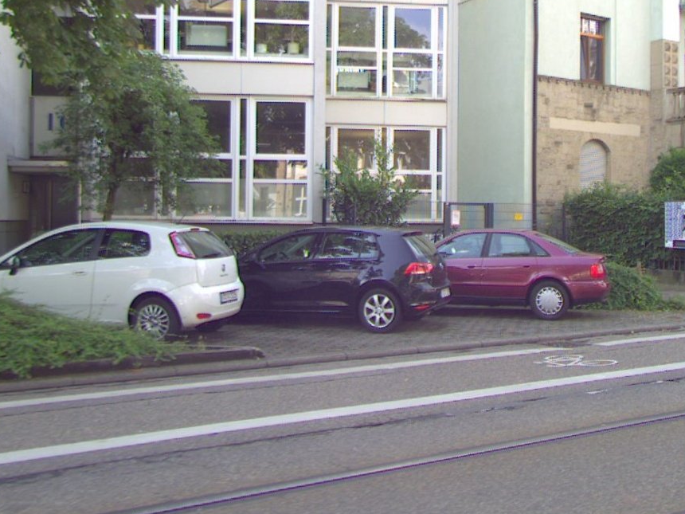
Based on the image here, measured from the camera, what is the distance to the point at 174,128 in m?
15.7

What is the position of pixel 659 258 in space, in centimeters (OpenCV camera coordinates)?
(768, 3, 1871)

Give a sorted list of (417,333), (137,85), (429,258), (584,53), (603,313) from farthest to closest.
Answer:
(584,53) > (137,85) > (603,313) > (429,258) > (417,333)

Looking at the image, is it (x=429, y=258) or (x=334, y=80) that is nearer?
(x=429, y=258)

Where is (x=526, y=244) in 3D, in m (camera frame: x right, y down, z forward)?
(3.02, -0.20, 12.71)

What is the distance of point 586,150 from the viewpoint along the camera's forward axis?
76.8 feet

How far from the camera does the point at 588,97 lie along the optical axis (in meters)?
23.0

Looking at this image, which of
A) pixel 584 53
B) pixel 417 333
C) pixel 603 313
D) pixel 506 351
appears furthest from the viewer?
pixel 584 53

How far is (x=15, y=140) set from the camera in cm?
1866

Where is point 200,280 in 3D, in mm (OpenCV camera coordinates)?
(-1747, 278, 9830)

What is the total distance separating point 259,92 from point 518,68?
25.0 feet

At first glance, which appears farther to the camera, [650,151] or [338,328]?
[650,151]

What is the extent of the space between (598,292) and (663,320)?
107 cm

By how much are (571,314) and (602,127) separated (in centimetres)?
1273

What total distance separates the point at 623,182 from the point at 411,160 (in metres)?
11.7

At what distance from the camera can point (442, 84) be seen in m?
24.4

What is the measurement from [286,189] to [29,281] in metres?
9.58

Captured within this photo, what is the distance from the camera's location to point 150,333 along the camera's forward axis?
377 inches

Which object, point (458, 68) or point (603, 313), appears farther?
point (458, 68)

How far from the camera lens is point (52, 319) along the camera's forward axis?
328 inches

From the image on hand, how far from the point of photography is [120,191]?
61.7 feet

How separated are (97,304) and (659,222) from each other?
43.2 ft

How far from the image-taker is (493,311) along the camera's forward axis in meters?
12.6
